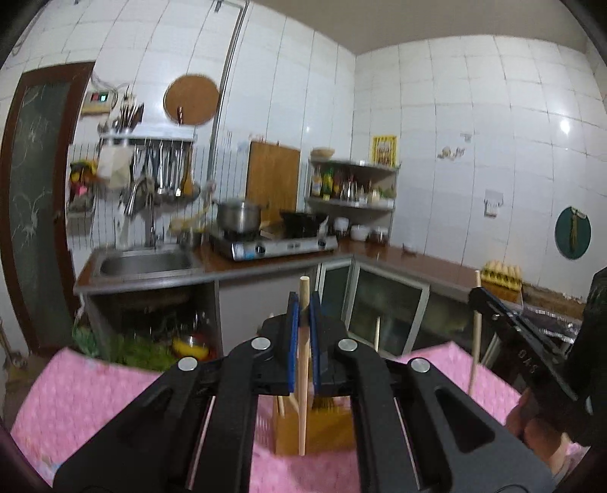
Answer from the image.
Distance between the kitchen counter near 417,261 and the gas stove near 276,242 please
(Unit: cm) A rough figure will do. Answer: 94
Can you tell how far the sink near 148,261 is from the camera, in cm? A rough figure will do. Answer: 93
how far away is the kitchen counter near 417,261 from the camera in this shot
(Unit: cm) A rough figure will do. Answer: 143
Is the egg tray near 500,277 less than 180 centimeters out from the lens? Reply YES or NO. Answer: YES
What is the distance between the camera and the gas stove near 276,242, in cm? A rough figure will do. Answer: 118
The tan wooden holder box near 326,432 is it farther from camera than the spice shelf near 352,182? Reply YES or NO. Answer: NO
